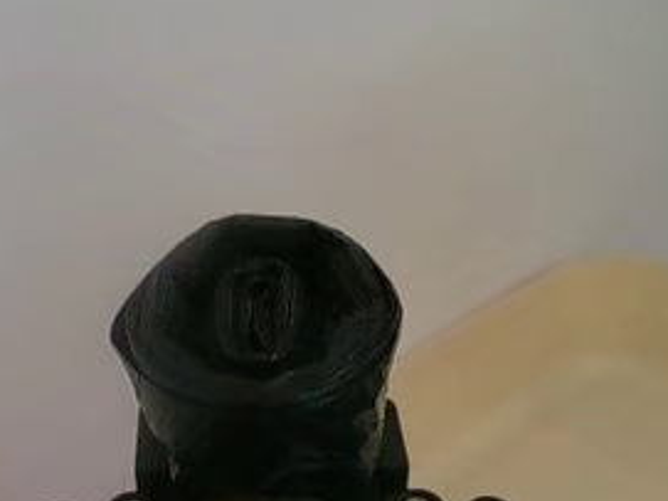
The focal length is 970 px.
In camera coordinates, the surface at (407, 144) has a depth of 20.5 inches.
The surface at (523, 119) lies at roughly 23.3 inches from the camera.
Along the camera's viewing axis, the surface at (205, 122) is 16.2 inches out.
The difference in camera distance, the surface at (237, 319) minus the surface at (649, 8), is -20.1 inches.
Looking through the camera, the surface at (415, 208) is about 21.3 inches away.
